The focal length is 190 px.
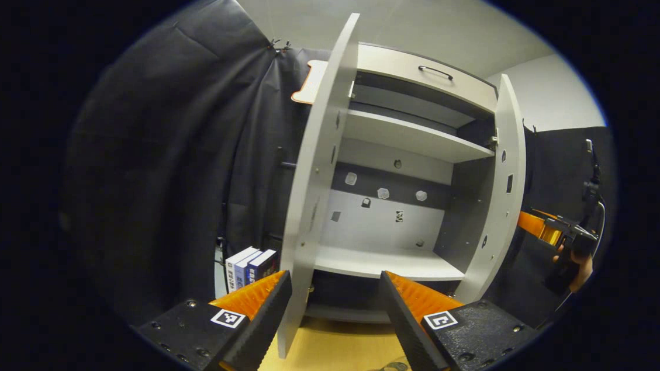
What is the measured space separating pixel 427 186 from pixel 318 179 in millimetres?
566

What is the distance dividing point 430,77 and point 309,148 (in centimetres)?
50.1

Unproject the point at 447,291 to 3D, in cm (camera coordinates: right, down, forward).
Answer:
(35.9, 36.9, 39.8)

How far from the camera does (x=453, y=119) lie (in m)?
0.55

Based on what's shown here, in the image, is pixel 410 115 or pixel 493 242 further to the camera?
pixel 410 115

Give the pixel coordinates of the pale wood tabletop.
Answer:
[338, 353]

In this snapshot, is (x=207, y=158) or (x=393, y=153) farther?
(x=393, y=153)

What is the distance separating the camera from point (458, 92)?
39.8 centimetres

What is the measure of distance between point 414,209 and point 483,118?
0.47 meters

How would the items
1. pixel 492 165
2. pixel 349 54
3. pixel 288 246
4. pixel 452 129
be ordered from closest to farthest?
pixel 288 246 → pixel 349 54 → pixel 492 165 → pixel 452 129

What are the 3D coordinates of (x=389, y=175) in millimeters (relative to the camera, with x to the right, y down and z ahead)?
(220, -43, 665)

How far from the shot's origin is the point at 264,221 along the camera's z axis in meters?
0.72

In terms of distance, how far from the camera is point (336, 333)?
0.41 metres

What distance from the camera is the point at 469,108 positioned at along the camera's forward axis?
429 millimetres

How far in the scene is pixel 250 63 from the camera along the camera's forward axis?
0.52 meters

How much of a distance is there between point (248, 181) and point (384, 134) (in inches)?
20.41

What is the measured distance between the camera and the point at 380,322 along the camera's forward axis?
372 millimetres

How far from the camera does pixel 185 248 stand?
46.2 centimetres
